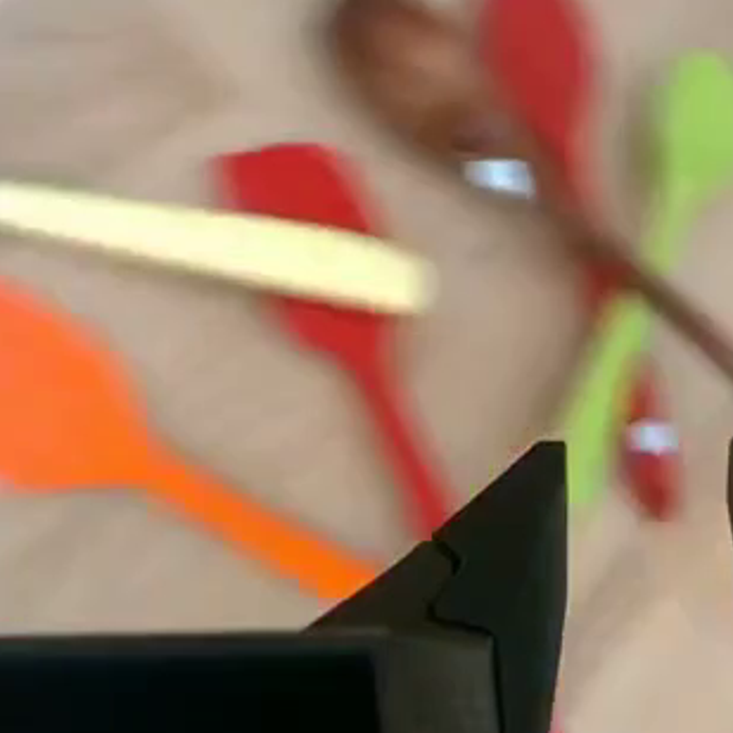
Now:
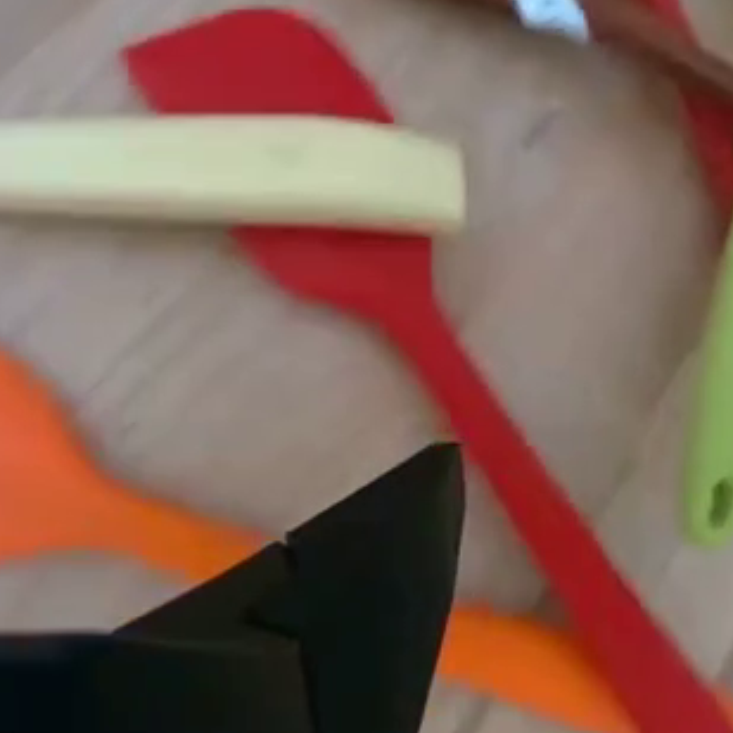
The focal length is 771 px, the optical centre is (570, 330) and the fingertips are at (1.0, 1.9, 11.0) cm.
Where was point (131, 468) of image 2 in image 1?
[172, 436]
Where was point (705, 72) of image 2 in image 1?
[601, 243]
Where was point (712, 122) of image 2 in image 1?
[599, 273]
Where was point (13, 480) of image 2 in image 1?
[94, 429]
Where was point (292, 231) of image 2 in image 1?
[304, 303]
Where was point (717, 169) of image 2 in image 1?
[594, 302]
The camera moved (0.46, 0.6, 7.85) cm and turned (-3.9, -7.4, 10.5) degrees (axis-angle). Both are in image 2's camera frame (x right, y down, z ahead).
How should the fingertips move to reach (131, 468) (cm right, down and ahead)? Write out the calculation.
Same point in image 1: (172, 436)
Lens distortion: small
With the camera's turn undone = (172, 436) rotated by (3.9, 7.4, -10.5) degrees = (313, 436)
Disparity in x = 313 - 131 = 182 px
Pixels from centre = 313 - 570 = -257 px
Depth = (focal length * move right - pixels from centre * move ahead) / disparity = (771 * 0.46 - (-257) * 7.85) / 182 = (354.66 - (-2017.45)) / 182 = 2372.11 / 182 = 13.0 cm
Right of the camera = (x - centre x) * depth / focal length = (131 - 570) * 13.0 / 771 = -7.4 cm
Down from the camera = (y - centre y) * depth / focal length = (468 - 330) * 13.0 / 771 = 2.3 cm
Offset = (right, down, depth) - fingertips = (-7.4, 2.3, 13.0) - (1.0, 1.9, 11.0) = (-8.4, 0.4, 2.0) cm
Between the fingers? no
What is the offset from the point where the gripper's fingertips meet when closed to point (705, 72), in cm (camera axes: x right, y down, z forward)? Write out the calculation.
Same point in image 1: (601, 243)
Lens distortion: small
With the camera's turn undone = (601, 243) rotated by (3.9, 7.4, -10.5) degrees = (680, 175)
Disparity in y = 175 - 72 = 103 px
Pixels from centre = 175 - 330 = -155 px
Depth = (focal length * move down - pixels from centre * move ahead) / disparity = (771 * 0.6 - (-155) * 7.85) / 103 = (462.6 - (-1216.75)) / 103 = 1679.35 / 103 = 16.3 cm
Right of the camera = (x - centre x) * depth / focal length = (705 - 570) * 16.3 / 771 = 2.9 cm
Down from the camera = (y - centre y) * depth / focal length = (72 - 330) * 16.3 / 771 = -5.5 cm
Offset = (right, down, depth) - fingertips = (2.9, -5.5, 16.3) - (1.0, 1.9, 11.0) = (1.9, -7.4, 5.3) cm
Between the fingers? no
